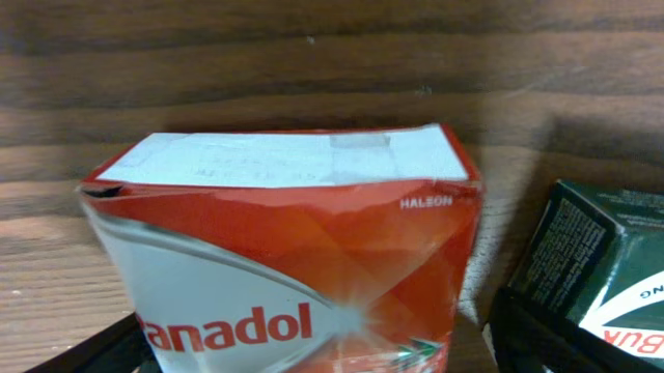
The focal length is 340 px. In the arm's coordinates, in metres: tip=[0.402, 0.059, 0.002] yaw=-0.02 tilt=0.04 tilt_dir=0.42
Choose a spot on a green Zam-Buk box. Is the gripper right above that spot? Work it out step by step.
Green Zam-Buk box: at (588, 275)
Spot straight below the gripper: (330, 275)
Error right in the image: about 0.062 m
Error up in the image: about 0.018 m
Image right, in the arm's axes = (cos(yaw), sin(yaw)) = (cos(-0.02), sin(-0.02)) = (1.000, -0.020)
Image up, in the arm's axes = (-sin(yaw), cos(yaw)) = (0.020, 1.000)
Move = error right * image right + error up * image up = 0.062 * (1.000, -0.020) + 0.018 * (0.020, 1.000) = (0.062, 0.017) m
Goal = tip + move = (0.402, 0.059) + (0.062, 0.017) = (0.464, 0.076) m
Length of the move = sqrt(0.062^2 + 0.017^2) = 0.064 m
Lined up (within 0.02 m)? 0.064 >= 0.02, so no
